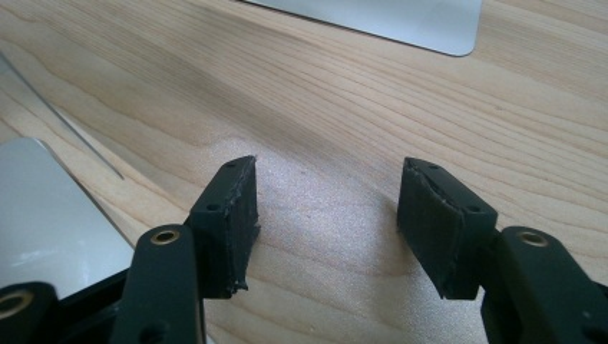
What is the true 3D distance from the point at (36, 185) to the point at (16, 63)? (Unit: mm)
72mm.

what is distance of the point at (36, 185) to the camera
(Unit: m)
0.114m.

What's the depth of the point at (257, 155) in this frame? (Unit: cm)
12.1cm.

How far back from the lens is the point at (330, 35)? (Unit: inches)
6.2in.

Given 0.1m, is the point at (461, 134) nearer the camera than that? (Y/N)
N.

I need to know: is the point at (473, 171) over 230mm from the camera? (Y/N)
N.

